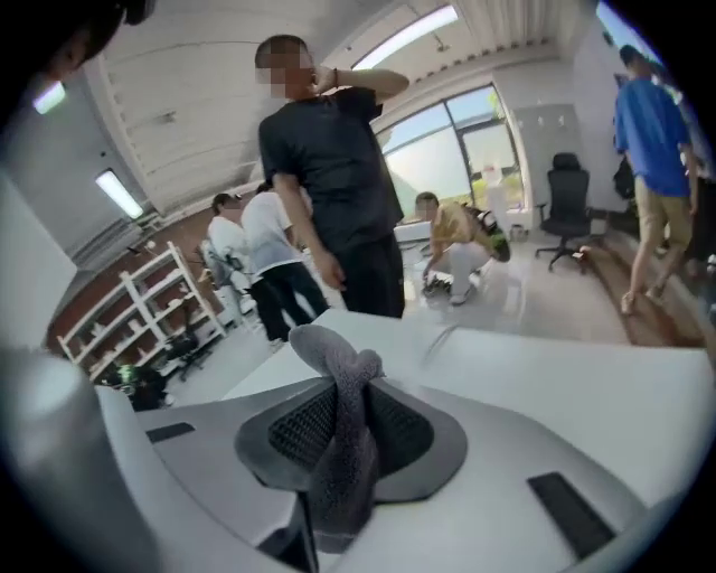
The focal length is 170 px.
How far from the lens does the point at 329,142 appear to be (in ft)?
1.432

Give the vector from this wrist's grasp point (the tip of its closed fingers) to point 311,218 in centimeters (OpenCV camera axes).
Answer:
(-14.7, -32.3, 46.2)

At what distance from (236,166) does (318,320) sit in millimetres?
3664

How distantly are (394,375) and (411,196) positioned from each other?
12.838ft

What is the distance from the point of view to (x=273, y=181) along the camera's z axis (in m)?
0.525

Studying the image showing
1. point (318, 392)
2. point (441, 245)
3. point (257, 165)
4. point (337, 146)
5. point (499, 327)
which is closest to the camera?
point (318, 392)

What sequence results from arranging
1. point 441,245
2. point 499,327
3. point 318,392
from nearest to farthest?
point 318,392
point 499,327
point 441,245

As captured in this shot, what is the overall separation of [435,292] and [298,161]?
167.7 centimetres

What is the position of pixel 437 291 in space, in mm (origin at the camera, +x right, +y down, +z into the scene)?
(887, -27, 1695)

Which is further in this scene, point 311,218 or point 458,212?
point 458,212

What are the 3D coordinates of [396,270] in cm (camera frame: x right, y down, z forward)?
(17.7, -10.0, 69.8)

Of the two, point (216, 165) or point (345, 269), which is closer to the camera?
point (345, 269)

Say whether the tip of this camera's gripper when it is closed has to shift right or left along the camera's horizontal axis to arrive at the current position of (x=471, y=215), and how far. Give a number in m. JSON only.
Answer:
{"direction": "right", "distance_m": 1.001}

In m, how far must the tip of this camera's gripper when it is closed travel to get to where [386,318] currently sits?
0.238

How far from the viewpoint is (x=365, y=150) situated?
472mm

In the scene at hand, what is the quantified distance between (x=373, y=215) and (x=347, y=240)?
12.0cm

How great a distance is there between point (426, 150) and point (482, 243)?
2634mm

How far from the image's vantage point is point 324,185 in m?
0.501

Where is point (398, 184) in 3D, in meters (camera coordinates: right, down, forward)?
(0.960, -2.385, 3.236)

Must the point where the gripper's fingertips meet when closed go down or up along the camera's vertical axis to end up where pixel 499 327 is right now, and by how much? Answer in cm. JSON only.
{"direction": "down", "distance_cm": 19.6}

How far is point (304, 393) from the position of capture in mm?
87

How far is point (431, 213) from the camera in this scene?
134.1 cm

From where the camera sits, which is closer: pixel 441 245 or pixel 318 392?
pixel 318 392

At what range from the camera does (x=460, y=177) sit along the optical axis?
7.914 feet

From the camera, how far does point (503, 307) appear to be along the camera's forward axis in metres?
1.153

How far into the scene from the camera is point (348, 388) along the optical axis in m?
0.095

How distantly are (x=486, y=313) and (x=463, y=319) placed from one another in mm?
200
